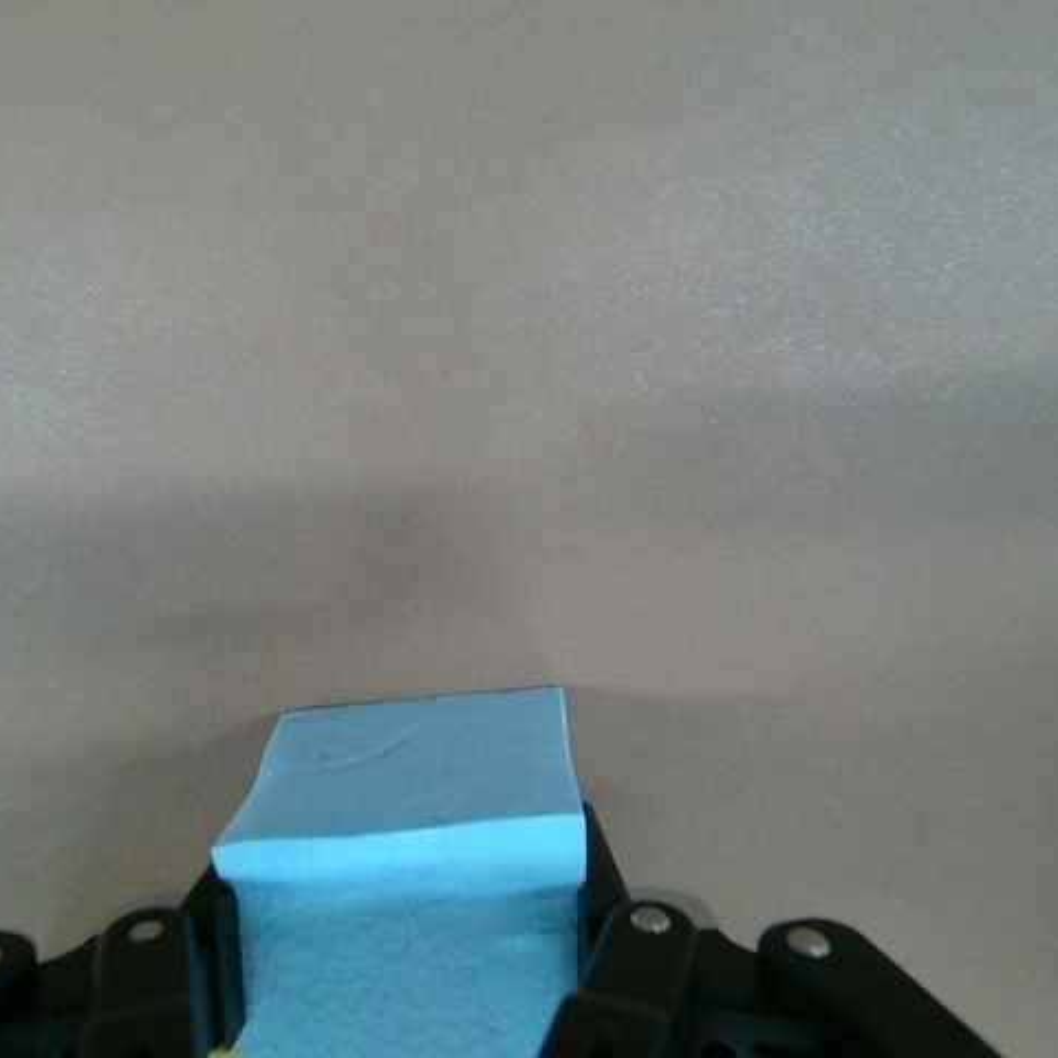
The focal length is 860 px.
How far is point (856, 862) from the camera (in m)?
0.187
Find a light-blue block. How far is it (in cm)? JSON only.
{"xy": [400, 854], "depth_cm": 12.3}
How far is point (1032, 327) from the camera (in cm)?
17.0
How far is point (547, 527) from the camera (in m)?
0.177
